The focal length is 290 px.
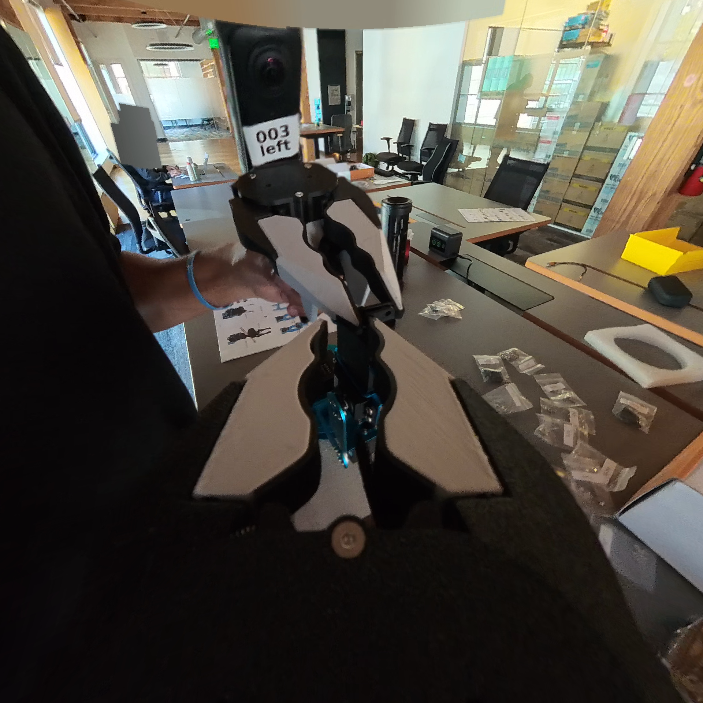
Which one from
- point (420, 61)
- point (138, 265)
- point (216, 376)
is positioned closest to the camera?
point (138, 265)

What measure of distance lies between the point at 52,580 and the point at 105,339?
5.23 inches

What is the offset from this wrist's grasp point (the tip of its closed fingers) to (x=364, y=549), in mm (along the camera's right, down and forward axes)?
(3, 49, -102)

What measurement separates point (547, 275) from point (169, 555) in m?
1.559

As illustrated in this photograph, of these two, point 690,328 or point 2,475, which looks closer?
point 2,475

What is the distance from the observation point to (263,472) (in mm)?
67

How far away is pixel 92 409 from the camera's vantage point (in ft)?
0.592

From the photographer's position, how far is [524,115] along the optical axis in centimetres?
382.0

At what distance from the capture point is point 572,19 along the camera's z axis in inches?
123.91

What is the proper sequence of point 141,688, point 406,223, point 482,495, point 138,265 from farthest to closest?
point 406,223
point 138,265
point 482,495
point 141,688

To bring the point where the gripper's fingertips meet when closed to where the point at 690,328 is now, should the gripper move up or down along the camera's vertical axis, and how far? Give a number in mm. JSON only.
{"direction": "up", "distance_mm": 58}

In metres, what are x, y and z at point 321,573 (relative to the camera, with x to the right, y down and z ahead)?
(-0.005, 0.036, 0.047)

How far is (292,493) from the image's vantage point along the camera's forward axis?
0.071 meters

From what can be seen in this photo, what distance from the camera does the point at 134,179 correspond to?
3.184 metres

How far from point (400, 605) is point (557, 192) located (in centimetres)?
498.6

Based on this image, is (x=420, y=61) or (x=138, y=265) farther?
(x=420, y=61)

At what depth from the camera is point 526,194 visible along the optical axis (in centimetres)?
221.4

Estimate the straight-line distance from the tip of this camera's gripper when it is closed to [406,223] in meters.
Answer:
0.467

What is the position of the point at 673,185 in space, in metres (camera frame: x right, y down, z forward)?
(1.976, -1.018, 1.808)

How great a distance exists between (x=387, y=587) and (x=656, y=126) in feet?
9.440

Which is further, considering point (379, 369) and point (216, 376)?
point (216, 376)

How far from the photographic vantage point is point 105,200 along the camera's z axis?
3.974m

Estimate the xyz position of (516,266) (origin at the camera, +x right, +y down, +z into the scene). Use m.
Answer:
(0.403, -0.208, 0.720)

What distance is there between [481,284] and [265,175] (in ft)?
1.870

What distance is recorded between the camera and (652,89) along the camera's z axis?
2.824 meters

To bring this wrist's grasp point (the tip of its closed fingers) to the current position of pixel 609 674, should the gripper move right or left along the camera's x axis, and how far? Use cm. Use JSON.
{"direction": "right", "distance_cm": 3.4}

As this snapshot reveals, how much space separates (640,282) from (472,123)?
4608 millimetres
